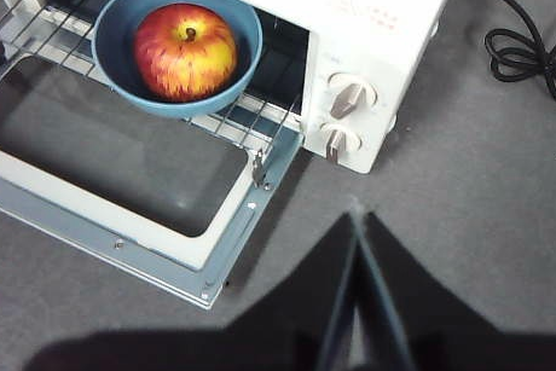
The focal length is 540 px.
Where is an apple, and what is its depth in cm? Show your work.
Position in the image: (185, 52)
Edge pixels: (173, 3), (197, 100)
Span in the image = sqrt((197 - 173)^2 + (100 - 3)^2) = 100 px
True span ≈ 7.3 cm
Distance from the camera = focal length * true span / span in the image = 540 * 7.3 / 100 = 39.4 cm
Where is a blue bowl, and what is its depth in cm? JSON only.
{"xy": [117, 22], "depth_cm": 41.2}
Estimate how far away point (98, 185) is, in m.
0.479
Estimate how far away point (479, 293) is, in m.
0.485
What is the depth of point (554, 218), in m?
0.532
